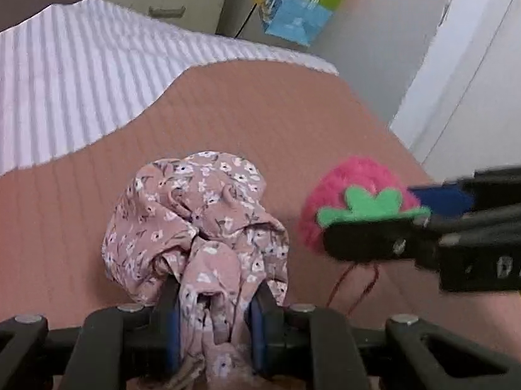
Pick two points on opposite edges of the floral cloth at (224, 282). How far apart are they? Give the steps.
True size ≈ 5.4 cm
Edges: (118, 282), (286, 282)
Size in pixels = 286 − 118 = 168 px
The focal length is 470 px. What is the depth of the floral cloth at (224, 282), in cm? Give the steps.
Depth = focal length × true size / size in pixels = 470 × 5.4 / 168 = 15.1 cm
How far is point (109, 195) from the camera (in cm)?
28.3
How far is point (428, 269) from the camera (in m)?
0.159
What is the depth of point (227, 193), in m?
0.155
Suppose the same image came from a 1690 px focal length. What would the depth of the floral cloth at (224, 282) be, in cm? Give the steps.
Depth = focal length × true size / size in pixels = 1690 × 5.4 / 168 = 54.3 cm
